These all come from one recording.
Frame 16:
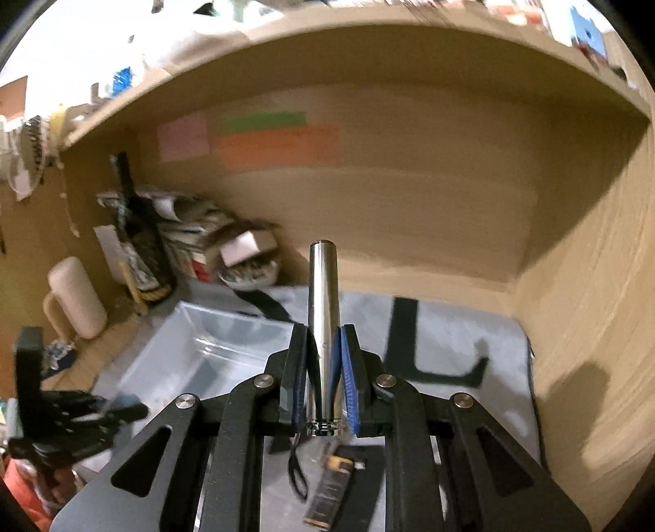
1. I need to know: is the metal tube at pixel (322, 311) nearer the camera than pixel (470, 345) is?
Yes
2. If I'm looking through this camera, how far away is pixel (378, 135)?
Around 30.7 cm
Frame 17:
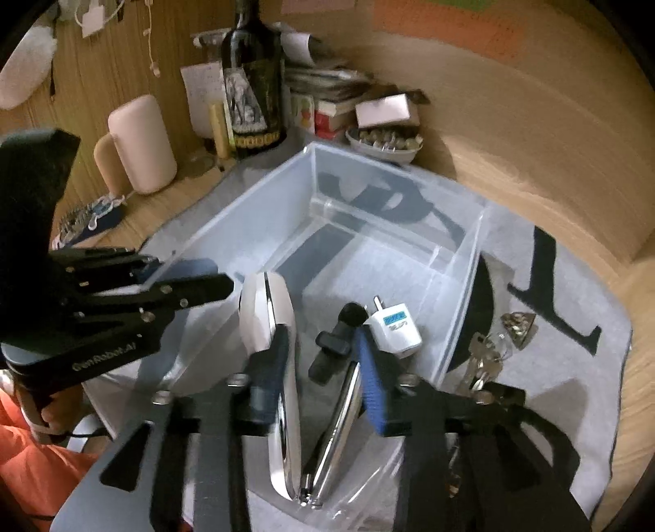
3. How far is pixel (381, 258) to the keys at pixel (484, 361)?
Around 12.9 cm
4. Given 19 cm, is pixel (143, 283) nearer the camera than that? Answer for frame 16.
No
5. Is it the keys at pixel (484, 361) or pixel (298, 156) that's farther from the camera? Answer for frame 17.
Pixel (298, 156)
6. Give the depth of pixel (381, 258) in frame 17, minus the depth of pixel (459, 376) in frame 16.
-3.8 cm
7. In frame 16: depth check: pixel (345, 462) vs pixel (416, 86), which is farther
Pixel (416, 86)
